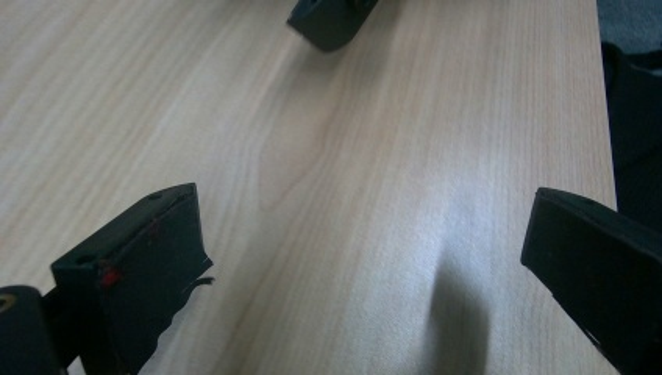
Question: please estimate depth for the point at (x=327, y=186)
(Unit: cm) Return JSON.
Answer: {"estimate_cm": 12.7}

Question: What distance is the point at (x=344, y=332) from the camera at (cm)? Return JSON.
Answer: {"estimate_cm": 10.4}

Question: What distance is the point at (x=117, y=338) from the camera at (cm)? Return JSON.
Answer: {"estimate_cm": 5.8}

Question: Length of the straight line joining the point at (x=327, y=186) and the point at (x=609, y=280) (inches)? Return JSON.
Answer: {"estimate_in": 3.3}

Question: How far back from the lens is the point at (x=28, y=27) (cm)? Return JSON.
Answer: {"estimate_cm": 15.8}

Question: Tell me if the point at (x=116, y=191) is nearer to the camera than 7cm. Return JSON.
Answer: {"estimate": false}

